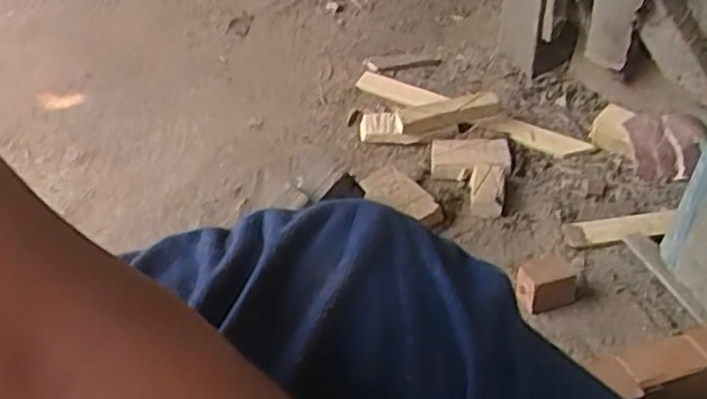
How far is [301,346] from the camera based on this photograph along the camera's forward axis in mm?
316

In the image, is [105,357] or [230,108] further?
[230,108]

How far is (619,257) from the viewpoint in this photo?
0.746m

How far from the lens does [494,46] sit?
1.033 m

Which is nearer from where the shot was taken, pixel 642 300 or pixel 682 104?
pixel 642 300

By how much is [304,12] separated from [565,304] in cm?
72.9

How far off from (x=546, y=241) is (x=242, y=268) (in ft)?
1.649

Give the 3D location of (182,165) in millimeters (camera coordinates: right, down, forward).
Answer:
(-213, -43, 911)

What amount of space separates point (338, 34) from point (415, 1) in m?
0.180

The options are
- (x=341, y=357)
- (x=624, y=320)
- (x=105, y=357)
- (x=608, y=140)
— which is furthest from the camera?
(x=608, y=140)

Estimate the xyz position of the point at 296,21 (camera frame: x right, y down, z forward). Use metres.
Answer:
(-0.095, -0.297, 1.220)

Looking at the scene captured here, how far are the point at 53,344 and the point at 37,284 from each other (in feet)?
0.052

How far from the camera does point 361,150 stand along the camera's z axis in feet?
3.073

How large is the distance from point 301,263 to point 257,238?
0.031 meters

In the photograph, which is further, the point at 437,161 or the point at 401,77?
the point at 401,77

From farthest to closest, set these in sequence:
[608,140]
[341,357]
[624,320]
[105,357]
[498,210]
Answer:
[608,140] → [498,210] → [624,320] → [341,357] → [105,357]

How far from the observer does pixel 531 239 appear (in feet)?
2.560

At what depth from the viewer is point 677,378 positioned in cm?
55.6

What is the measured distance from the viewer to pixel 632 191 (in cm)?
82.8

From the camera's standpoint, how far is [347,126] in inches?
37.76

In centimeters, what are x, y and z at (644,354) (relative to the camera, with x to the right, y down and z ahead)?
(22.7, 12.1, 56.9)

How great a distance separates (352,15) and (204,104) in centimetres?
29.9

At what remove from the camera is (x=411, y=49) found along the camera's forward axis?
3.689 ft
